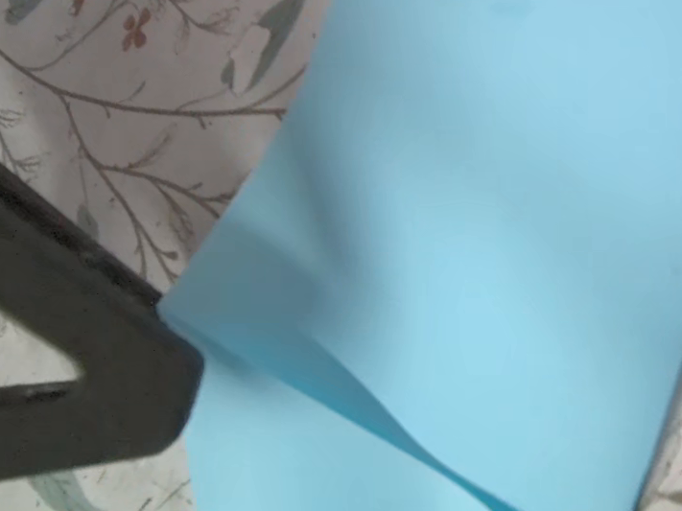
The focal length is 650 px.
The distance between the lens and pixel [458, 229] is 11.7cm.
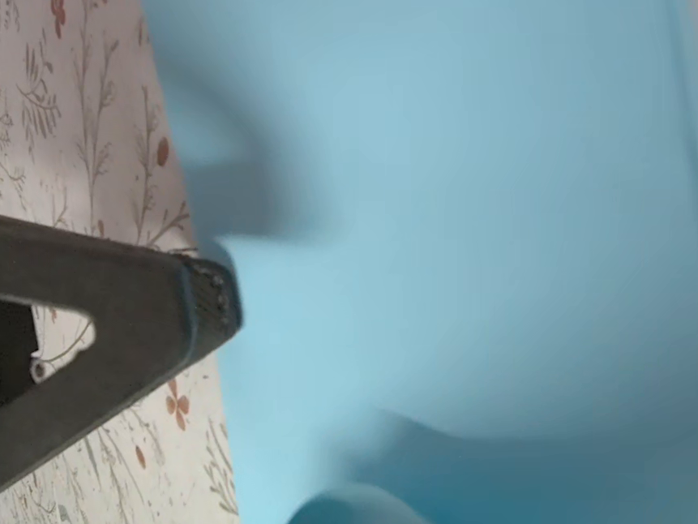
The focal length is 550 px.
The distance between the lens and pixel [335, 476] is 10.1cm.
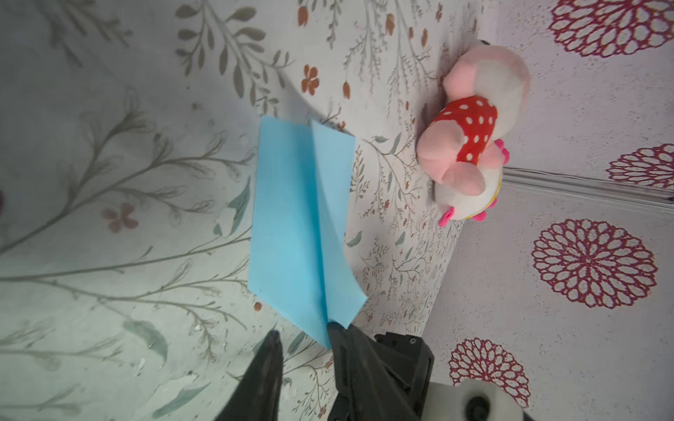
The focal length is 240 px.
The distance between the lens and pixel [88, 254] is 9.3cm.
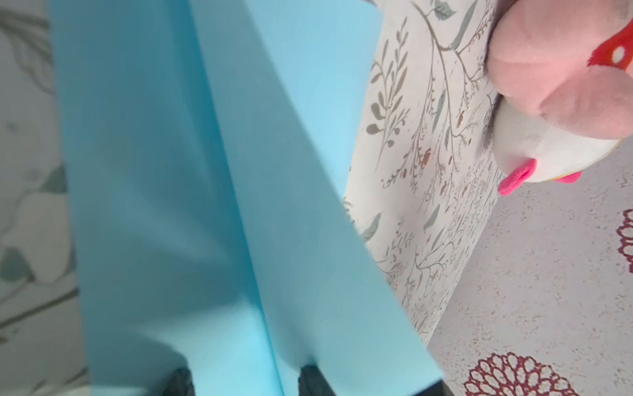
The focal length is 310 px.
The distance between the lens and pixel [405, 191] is 20.1cm.
